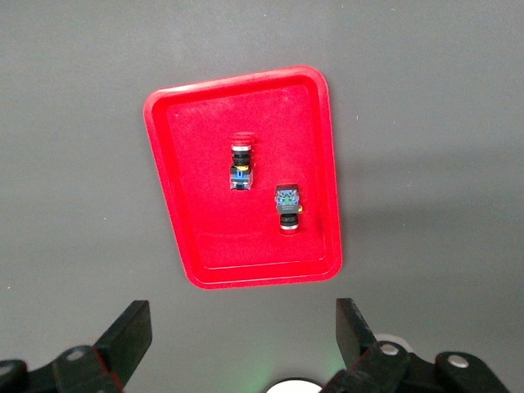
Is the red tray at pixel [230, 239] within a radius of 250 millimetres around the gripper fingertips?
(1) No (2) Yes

1

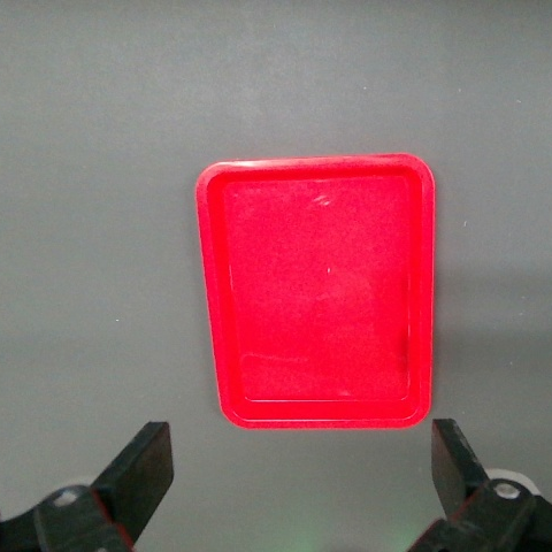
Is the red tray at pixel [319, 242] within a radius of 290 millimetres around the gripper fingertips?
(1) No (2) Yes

1

